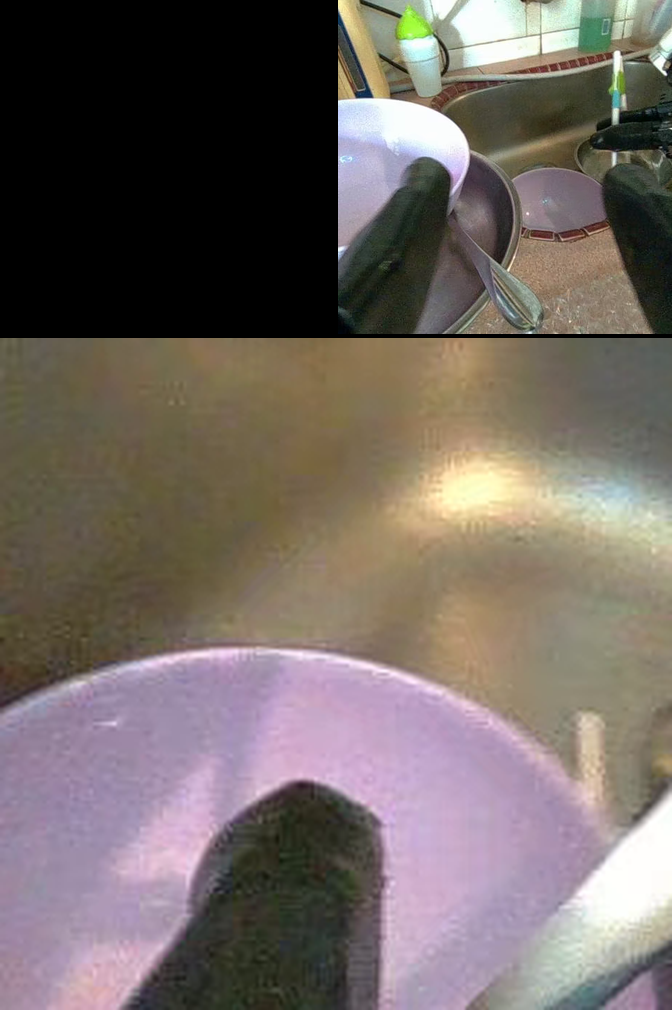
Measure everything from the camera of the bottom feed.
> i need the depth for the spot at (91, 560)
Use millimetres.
250
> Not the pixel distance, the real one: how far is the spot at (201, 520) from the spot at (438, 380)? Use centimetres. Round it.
7
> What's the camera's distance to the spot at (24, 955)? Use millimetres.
221
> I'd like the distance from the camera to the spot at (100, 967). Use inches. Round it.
9
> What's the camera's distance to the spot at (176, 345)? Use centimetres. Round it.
25
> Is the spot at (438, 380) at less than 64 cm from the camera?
Yes.
